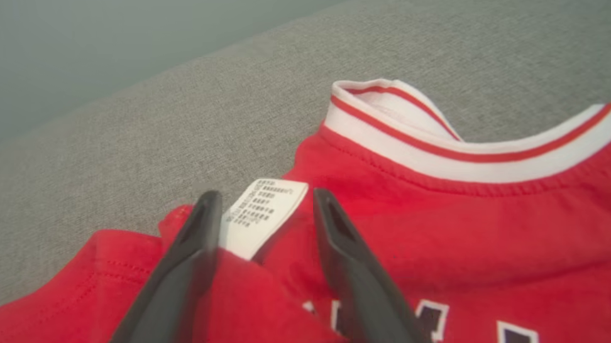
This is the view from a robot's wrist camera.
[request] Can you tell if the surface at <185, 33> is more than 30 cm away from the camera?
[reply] Yes
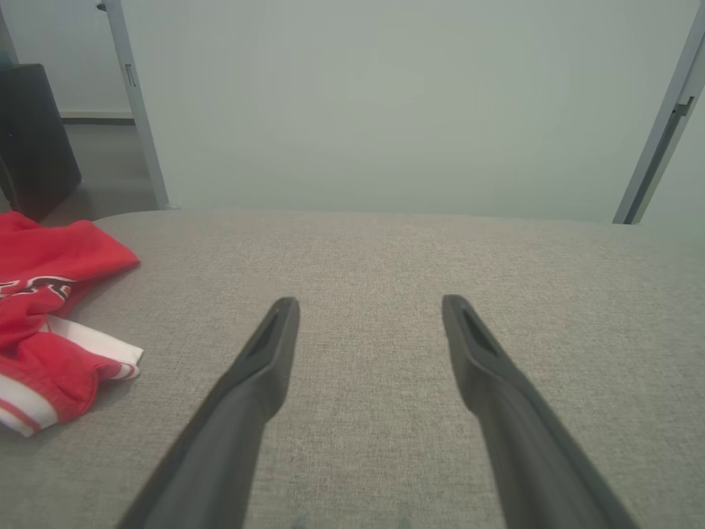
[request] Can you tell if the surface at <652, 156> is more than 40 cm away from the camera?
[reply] Yes
